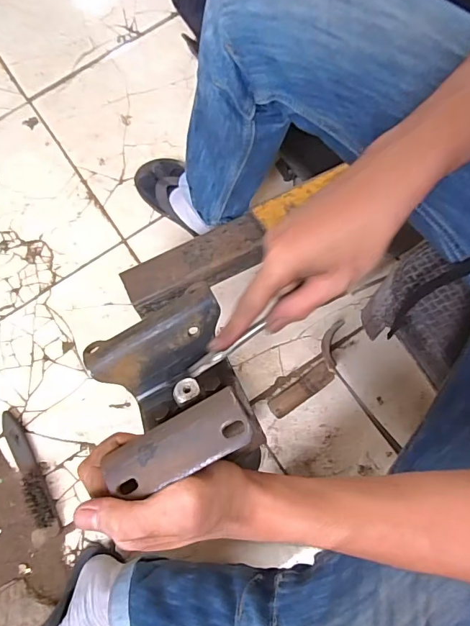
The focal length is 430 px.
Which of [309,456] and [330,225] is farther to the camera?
[309,456]

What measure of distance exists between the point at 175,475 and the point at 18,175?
0.901 metres

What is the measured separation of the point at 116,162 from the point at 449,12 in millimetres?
685

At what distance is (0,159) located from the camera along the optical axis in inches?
36.73

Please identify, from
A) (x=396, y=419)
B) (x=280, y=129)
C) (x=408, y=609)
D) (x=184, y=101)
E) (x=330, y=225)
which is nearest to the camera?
(x=330, y=225)

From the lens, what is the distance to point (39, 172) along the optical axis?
923 millimetres

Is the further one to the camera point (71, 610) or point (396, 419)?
point (396, 419)

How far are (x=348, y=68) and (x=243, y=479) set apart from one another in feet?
1.194

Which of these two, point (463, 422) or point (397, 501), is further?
point (463, 422)

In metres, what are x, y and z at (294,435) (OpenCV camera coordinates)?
(0.104, 0.220, 0.739)

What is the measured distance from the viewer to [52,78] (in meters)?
1.011

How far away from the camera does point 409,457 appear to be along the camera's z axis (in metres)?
0.410

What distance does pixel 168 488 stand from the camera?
0.663 feet

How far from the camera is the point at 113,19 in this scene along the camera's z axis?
3.466ft

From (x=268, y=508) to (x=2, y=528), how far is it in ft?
2.182

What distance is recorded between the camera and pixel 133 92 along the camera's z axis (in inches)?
39.17

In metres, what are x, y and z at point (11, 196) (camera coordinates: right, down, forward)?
(-0.459, -0.231, 0.901)

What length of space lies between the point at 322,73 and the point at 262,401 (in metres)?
0.498

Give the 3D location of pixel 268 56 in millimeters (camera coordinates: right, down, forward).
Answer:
(29, -227, 434)

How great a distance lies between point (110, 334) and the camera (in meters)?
0.808

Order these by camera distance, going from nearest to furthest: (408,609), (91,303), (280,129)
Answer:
(408,609), (280,129), (91,303)

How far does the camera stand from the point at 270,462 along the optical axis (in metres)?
0.720

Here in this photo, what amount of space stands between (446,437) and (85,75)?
102.3cm
